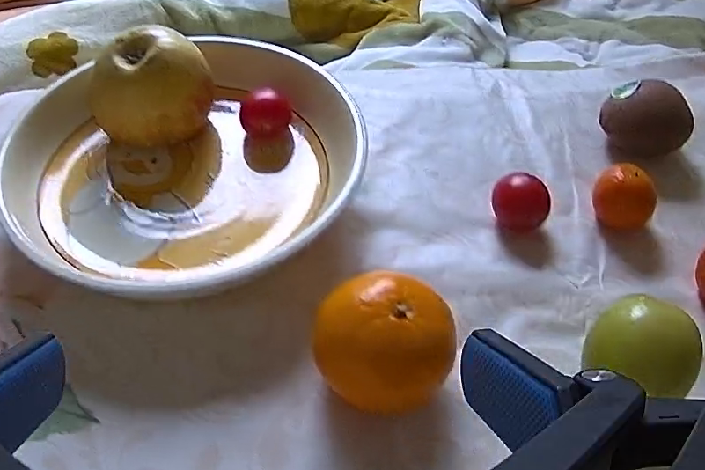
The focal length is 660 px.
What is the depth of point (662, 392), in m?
0.218
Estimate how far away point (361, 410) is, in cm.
26.0
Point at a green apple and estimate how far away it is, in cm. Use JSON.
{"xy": [645, 339], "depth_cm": 22.3}
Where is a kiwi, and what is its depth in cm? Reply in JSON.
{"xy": [645, 117], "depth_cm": 34.2}
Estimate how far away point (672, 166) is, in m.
0.351
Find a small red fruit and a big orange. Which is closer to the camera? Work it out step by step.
Small red fruit: at (517, 196), depth ~ 31.5 cm
Big orange: at (385, 331), depth ~ 23.8 cm
Compare the depths: 23.8 < 31.5
Closer: big orange
